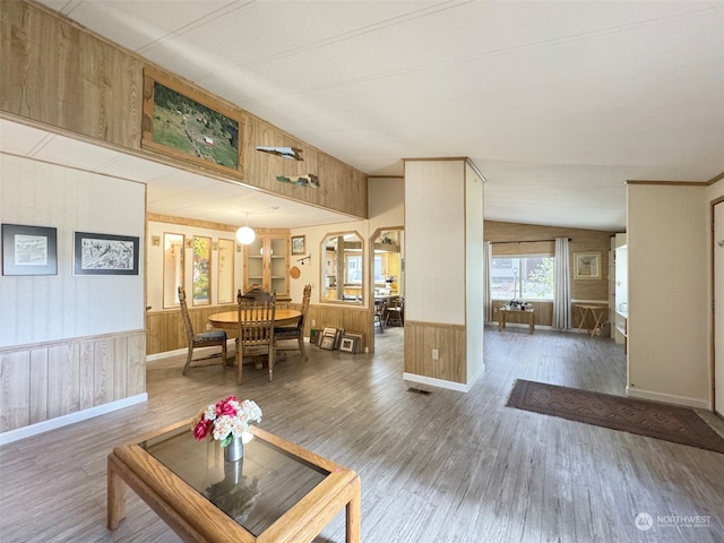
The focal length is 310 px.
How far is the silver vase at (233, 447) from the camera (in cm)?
170.0
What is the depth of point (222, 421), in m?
1.670
